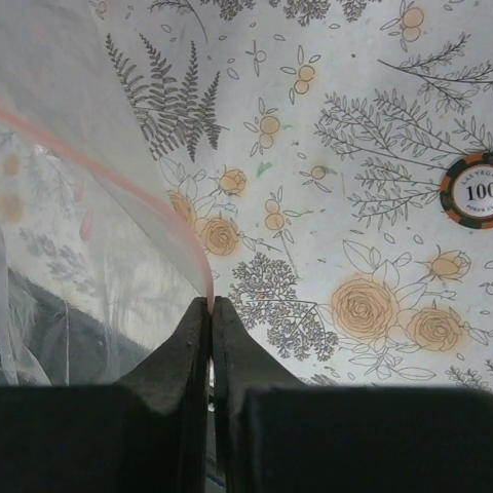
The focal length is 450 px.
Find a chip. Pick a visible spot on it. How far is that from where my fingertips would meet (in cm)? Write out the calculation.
Where the fingertips would meet: pixel (212, 306), depth ≈ 14.9 cm
Chip: pixel (484, 185), depth ≈ 22.8 cm
Forward = object depth - fingertip depth = 22.8 - 14.9 = 7.9 cm
Right of the fingertips ≈ 14.0 cm
Down from the fingertips ≈ -5.3 cm
Total distance = √(forward² + right² + down²) = √(7.9² + 14.0² + (-5.3)²) = 16.9 cm
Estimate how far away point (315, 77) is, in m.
0.259
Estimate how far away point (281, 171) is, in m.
0.281
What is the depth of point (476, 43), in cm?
22.0
